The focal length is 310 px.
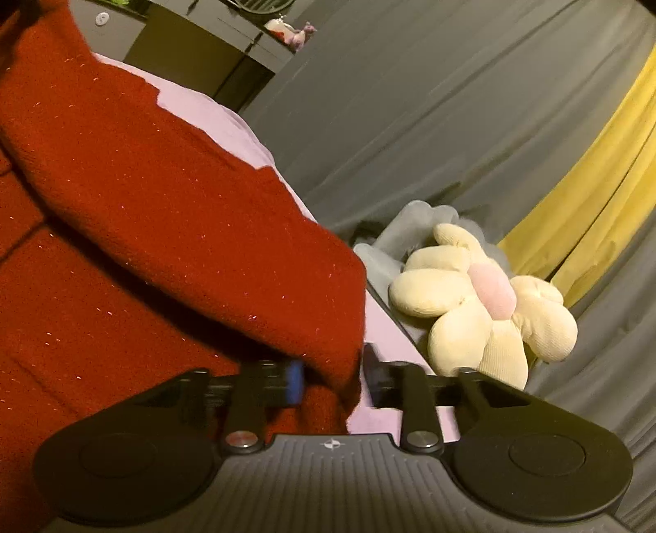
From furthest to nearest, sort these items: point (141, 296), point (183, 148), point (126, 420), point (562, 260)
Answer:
point (562, 260)
point (183, 148)
point (141, 296)
point (126, 420)

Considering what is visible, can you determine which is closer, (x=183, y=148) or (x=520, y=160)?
(x=183, y=148)

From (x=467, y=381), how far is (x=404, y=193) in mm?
982

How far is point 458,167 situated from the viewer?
92.0cm

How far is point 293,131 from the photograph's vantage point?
125.6 centimetres

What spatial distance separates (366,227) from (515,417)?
1.04m

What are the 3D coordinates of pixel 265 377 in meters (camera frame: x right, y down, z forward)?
(-0.022, 0.032, 0.093)

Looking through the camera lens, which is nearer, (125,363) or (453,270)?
(125,363)

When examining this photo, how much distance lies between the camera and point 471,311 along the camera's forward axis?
1.996 feet

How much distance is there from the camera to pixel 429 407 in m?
0.07

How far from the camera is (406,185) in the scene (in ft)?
3.29

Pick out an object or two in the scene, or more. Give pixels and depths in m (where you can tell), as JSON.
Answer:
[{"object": "cream flower plush", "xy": [484, 311], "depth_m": 0.632}, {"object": "sleeve", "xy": [184, 196]}]

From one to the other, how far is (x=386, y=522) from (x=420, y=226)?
873mm

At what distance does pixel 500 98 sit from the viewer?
0.83 meters

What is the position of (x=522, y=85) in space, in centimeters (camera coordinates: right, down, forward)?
(68.8, -69.6, 79.0)

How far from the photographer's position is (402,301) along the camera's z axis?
2.085ft

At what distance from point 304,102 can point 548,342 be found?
1322 millimetres

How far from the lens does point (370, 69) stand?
3.497 feet
